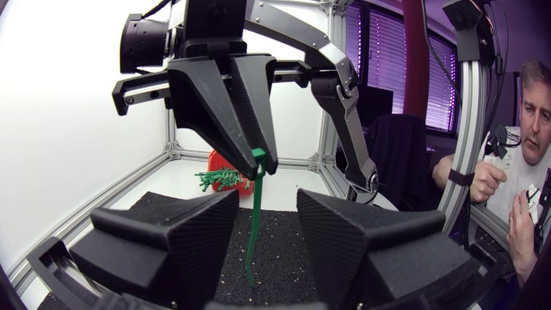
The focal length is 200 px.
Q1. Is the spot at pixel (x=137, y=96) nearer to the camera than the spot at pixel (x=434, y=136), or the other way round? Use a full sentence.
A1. Between the spot at pixel (x=434, y=136) and the spot at pixel (x=137, y=96), the lens is nearest to the spot at pixel (x=137, y=96).

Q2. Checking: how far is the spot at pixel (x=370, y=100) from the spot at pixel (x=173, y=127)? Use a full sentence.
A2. The spot at pixel (x=370, y=100) and the spot at pixel (x=173, y=127) are 1.763 meters apart.

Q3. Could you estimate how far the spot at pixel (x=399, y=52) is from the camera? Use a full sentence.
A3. The spot at pixel (x=399, y=52) appears at a camera distance of 2.261 meters.

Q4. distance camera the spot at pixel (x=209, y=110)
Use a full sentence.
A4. In camera coordinates, the spot at pixel (x=209, y=110) has a depth of 0.093 meters.

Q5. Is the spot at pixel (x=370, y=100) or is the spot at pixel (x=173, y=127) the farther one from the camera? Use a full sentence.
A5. For the spot at pixel (x=370, y=100) versus the spot at pixel (x=173, y=127), the deeper object is the spot at pixel (x=370, y=100).

